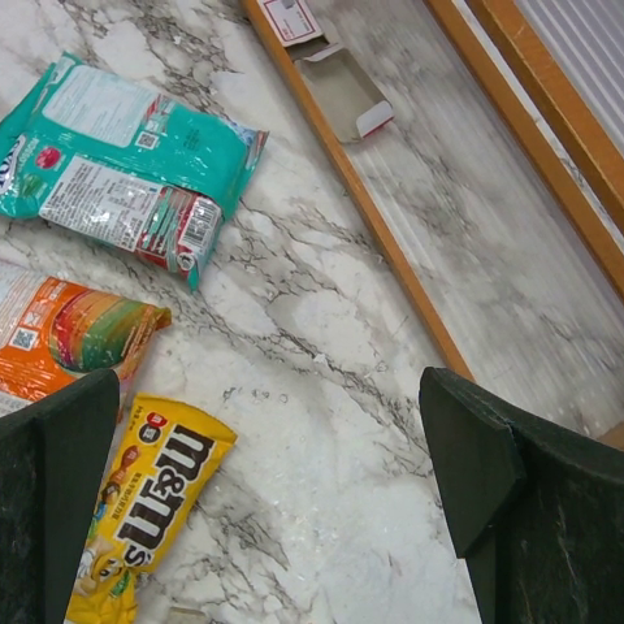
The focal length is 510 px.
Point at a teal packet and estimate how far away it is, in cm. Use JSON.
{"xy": [98, 155], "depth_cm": 32.7}
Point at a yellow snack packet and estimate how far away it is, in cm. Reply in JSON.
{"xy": [173, 447], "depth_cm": 29.2}
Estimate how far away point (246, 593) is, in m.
0.294
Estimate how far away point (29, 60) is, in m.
0.374
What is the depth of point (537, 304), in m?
0.393
